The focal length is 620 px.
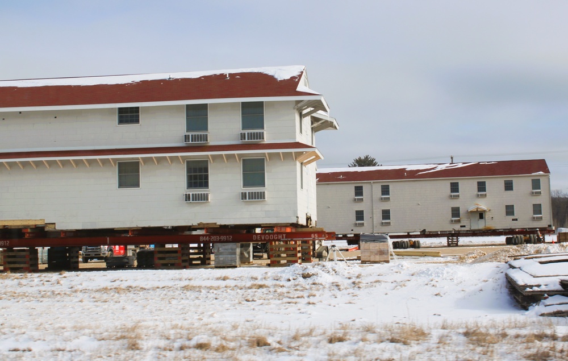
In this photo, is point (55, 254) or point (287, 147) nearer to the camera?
point (287, 147)

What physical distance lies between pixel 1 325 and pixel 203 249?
51.9ft

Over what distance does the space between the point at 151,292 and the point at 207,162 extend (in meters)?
7.63

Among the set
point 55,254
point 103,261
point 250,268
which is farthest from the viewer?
point 103,261

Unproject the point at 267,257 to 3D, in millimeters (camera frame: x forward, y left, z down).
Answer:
(35812, 933, 4451)

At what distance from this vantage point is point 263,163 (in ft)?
80.0

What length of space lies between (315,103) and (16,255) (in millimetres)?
13782

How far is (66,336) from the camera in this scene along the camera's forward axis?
36.9 feet

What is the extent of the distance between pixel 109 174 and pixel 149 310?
1093 centimetres

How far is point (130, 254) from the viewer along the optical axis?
4178cm

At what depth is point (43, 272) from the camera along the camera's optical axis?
2531 centimetres

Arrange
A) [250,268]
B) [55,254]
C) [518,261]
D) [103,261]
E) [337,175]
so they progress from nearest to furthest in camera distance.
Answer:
[518,261]
[250,268]
[55,254]
[103,261]
[337,175]

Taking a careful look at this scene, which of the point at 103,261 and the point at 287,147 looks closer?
the point at 287,147

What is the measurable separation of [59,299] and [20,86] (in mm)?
13839

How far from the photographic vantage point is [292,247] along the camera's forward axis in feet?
79.6

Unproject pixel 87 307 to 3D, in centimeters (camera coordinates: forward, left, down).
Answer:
(1600, 505, 326)

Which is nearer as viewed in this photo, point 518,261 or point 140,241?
point 518,261

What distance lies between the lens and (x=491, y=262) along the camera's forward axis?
1828 cm

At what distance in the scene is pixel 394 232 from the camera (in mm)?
52906

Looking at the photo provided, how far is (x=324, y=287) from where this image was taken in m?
17.6

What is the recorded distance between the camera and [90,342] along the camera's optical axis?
10.9 m

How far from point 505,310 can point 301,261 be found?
11.9 metres

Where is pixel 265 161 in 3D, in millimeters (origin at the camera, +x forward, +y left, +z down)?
(24344, 723, -734)
